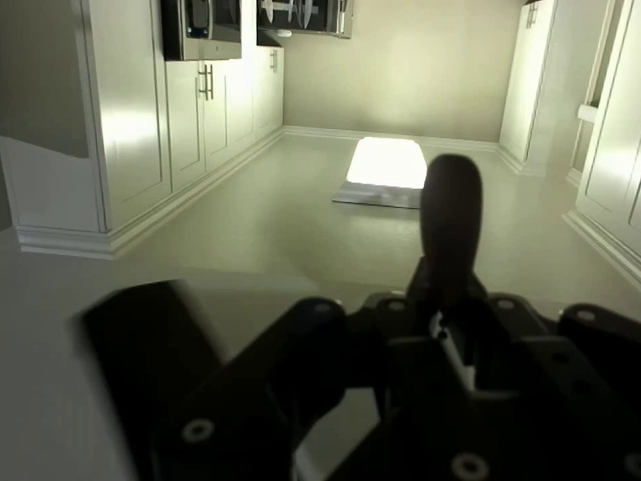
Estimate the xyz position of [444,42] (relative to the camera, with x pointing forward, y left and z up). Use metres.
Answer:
(3.961, -1.017, 1.624)

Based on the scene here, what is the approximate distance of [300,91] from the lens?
422.4cm

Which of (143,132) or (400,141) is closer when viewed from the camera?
(143,132)

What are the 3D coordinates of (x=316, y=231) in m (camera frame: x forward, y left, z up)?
(2.042, 0.016, 0.037)

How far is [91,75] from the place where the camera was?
1.50m

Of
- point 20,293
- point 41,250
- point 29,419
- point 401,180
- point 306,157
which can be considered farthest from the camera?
point 306,157

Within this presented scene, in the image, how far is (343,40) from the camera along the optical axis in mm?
4036

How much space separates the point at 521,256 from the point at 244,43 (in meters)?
1.98

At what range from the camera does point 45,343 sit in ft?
3.91

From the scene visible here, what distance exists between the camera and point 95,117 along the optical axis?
1542mm

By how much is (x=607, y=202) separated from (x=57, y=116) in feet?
7.00

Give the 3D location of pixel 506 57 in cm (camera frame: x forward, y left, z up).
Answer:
(395.6, -153.6, 151.4)

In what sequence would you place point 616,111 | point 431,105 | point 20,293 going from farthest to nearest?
point 431,105, point 616,111, point 20,293

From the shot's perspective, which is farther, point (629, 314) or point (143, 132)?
point (143, 132)

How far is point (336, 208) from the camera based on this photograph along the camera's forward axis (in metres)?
2.36

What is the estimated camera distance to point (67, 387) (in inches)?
41.19

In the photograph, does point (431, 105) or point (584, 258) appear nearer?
point (584, 258)

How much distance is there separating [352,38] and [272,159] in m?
1.47

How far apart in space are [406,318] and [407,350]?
0.070ft

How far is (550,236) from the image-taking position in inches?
86.28

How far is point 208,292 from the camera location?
1.47 metres

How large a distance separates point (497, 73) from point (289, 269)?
10.471ft

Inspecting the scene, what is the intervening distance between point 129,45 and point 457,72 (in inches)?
119.91
